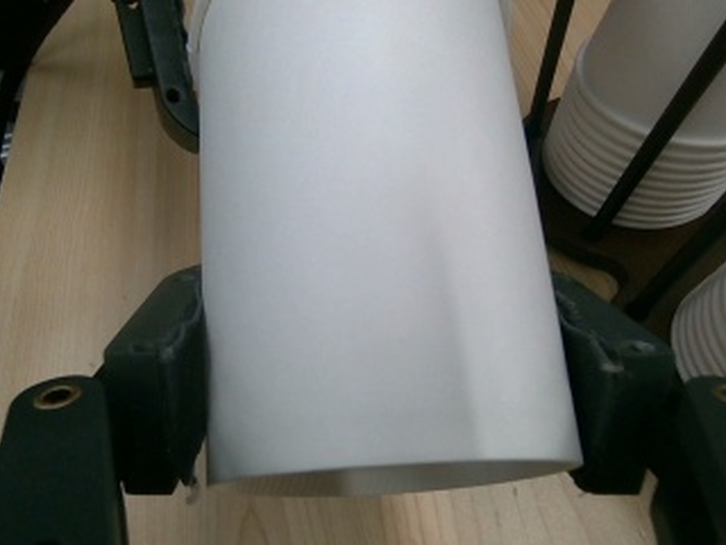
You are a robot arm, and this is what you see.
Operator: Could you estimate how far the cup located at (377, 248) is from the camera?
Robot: About 6.5 cm.
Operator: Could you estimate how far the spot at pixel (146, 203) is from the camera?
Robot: About 25.1 cm.
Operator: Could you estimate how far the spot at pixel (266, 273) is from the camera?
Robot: About 6.7 cm.
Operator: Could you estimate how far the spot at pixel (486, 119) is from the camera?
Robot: About 7.6 cm.
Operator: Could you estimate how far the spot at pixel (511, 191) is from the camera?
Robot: About 7.6 cm.
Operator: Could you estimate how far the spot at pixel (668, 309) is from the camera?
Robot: About 19.8 cm.
